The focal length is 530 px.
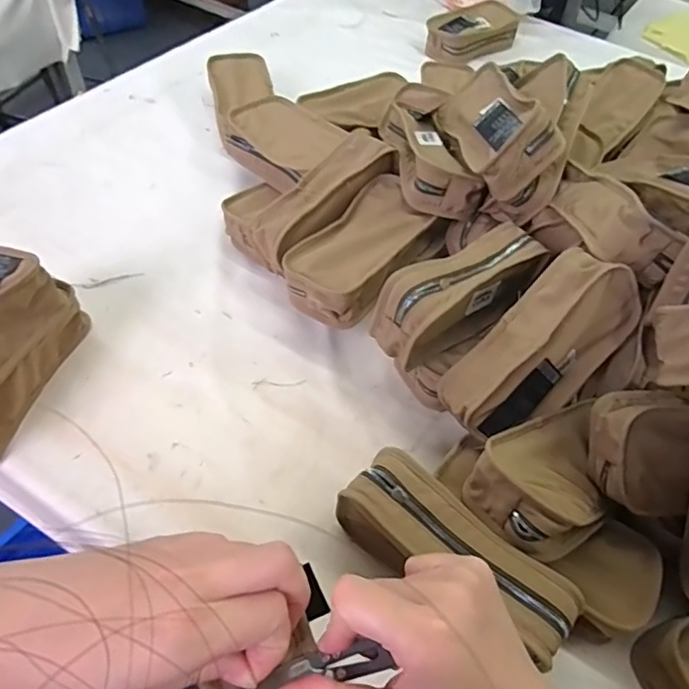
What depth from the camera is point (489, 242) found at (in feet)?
1.713

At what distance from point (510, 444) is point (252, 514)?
0.744ft

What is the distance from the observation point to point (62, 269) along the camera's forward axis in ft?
2.031

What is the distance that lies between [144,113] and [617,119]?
2.279 ft

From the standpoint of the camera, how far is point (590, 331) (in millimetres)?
456

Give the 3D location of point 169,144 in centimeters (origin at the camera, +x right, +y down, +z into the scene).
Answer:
(-24.8, -28.5, 78.9)

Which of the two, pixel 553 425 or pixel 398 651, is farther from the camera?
pixel 553 425

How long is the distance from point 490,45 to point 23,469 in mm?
1007

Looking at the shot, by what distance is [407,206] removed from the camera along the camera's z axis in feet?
1.949

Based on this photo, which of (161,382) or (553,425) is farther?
(161,382)

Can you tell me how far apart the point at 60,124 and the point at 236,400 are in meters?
0.547

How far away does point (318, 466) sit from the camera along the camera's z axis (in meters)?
0.495

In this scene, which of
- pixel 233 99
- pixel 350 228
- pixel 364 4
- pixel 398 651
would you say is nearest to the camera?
pixel 398 651

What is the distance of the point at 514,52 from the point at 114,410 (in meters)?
0.984

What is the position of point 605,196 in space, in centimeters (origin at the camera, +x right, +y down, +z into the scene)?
(23.7, -13.4, 47.8)

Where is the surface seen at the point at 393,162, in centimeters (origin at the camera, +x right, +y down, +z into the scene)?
(5.7, -20.7, 61.5)

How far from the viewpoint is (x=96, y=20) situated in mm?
2249

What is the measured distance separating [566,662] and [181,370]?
43.6 cm

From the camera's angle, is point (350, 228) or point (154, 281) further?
point (154, 281)

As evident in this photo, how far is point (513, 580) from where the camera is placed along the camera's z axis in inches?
14.34

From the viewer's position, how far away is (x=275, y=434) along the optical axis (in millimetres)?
516

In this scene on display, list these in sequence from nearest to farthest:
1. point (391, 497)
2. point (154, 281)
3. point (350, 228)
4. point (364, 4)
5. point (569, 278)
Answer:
point (391, 497) < point (569, 278) < point (350, 228) < point (154, 281) < point (364, 4)

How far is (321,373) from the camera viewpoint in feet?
1.833
